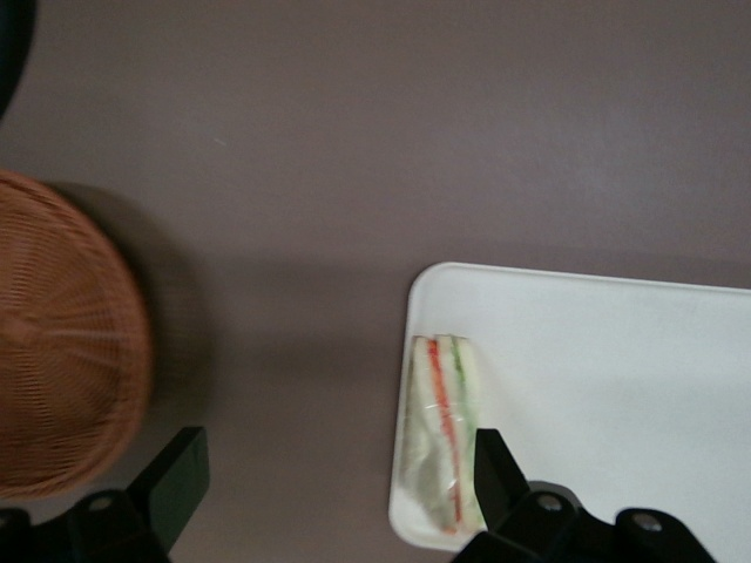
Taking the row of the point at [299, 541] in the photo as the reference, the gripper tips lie above it.
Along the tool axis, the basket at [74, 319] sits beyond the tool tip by 25 centimeters.
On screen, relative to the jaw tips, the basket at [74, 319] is higher.
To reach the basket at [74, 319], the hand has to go left.
